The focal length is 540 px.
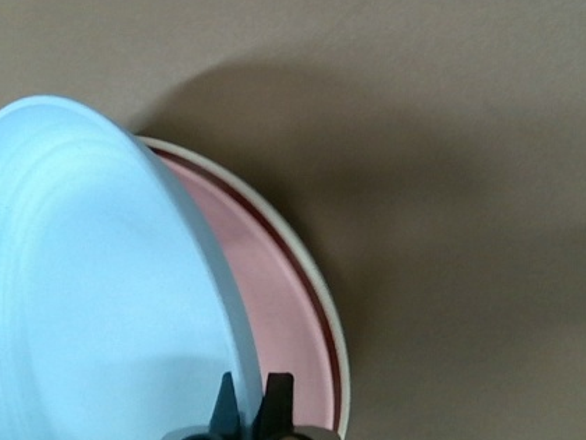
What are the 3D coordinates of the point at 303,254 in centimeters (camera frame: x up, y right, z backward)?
(-1.3, 0.4, -21.1)

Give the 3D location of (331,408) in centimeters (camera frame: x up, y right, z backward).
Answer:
(-7.2, 1.5, -20.7)

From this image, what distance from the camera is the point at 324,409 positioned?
21.2 cm

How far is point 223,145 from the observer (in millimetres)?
235

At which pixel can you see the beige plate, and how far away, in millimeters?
[335,337], 211 millimeters

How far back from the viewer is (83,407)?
23.1 cm

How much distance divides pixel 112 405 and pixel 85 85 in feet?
0.484

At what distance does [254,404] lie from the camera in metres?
0.137

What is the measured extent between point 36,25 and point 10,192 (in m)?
0.095

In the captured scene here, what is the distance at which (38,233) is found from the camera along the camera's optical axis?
225mm

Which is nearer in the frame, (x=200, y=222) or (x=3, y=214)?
(x=200, y=222)

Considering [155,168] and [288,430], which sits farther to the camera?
[155,168]

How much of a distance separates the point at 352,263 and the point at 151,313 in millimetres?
82

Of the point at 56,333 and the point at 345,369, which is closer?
the point at 345,369

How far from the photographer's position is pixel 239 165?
0.764ft

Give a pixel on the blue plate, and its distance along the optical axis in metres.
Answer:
(83, 316), 0.223 metres

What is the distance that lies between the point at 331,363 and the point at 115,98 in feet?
0.514

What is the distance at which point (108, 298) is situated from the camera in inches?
8.41

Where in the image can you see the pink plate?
[278,289]

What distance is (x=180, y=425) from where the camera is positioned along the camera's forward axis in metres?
0.200
